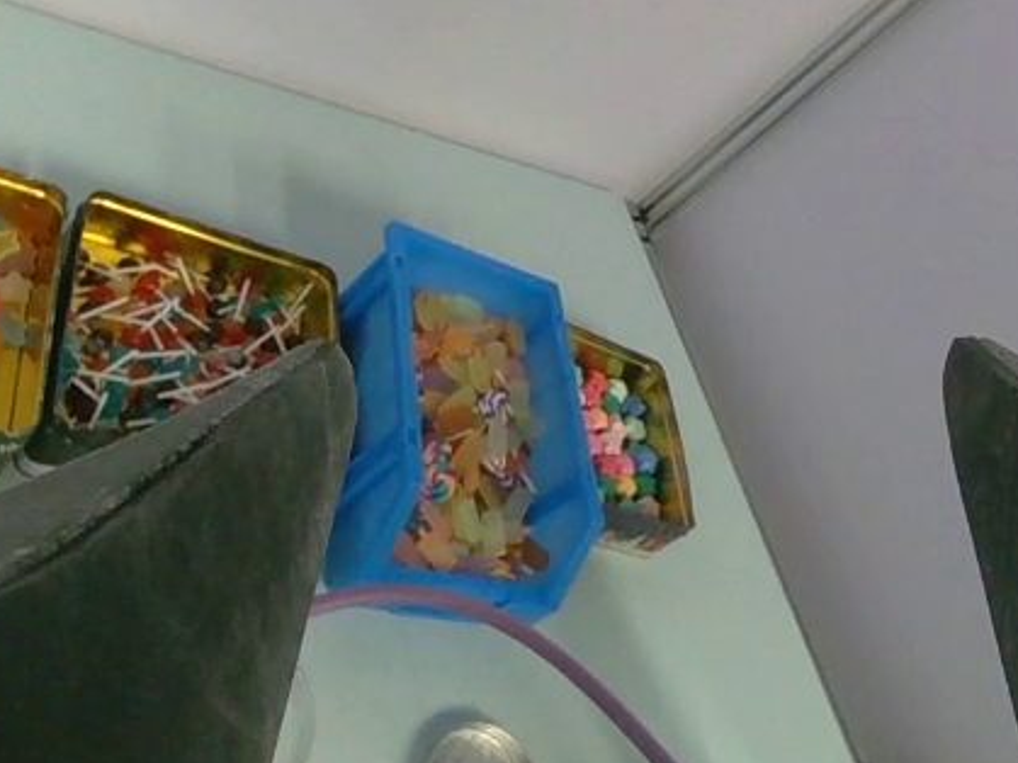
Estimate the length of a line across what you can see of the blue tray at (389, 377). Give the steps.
Real span: about 24.2 cm
Opposite edges: (461, 594), (484, 257)
Span in the image = sqrt((484 - 461)^2 + (594 - 257)^2) = 338 px
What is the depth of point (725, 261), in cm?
119.8
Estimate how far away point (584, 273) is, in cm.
106.7
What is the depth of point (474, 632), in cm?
70.5
